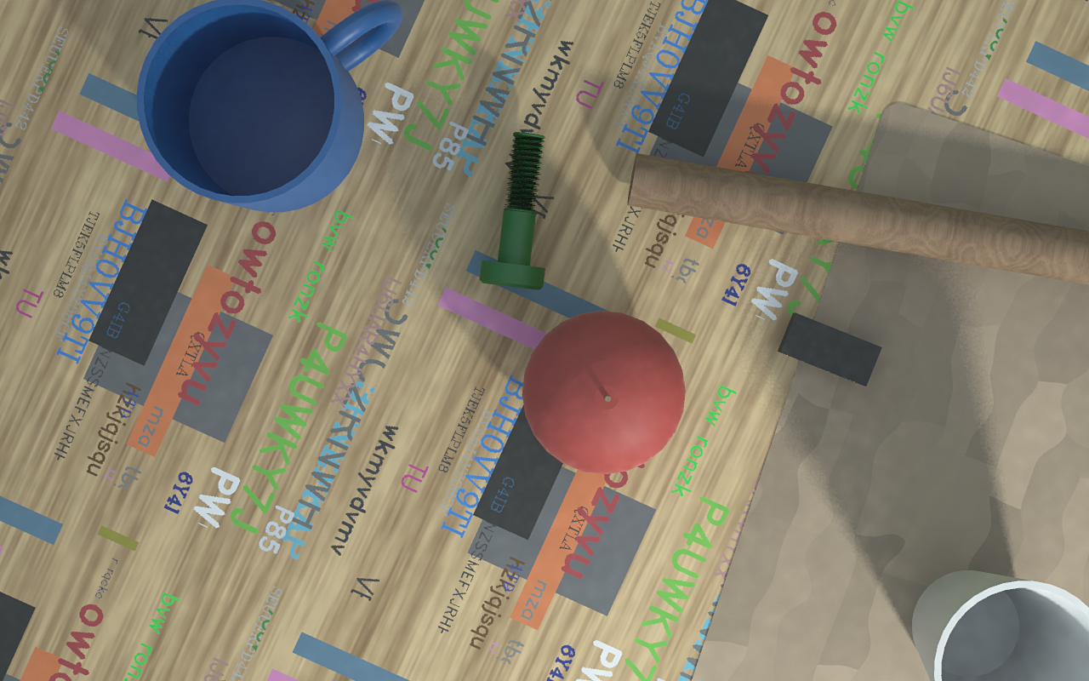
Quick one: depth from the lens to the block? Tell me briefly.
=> Roughly 800 mm from the viewpoint.
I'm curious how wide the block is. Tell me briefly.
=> Looks like 20 mm.
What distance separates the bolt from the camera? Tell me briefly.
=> Maybe 785 mm.
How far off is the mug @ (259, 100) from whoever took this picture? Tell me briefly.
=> Roughly 801 mm.
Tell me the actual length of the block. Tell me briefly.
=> That's around 45 mm.
